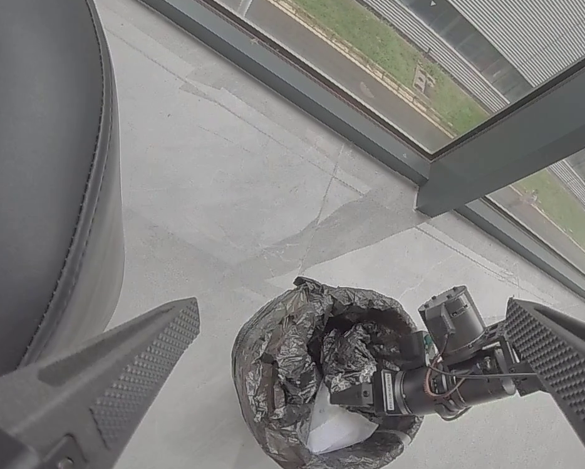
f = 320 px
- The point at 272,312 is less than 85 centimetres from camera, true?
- Yes
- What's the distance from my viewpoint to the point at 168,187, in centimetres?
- About 58 centimetres
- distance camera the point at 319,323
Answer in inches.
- About 16 inches
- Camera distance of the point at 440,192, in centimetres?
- About 78 centimetres
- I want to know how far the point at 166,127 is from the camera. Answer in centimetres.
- About 60 centimetres
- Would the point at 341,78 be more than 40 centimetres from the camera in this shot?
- Yes
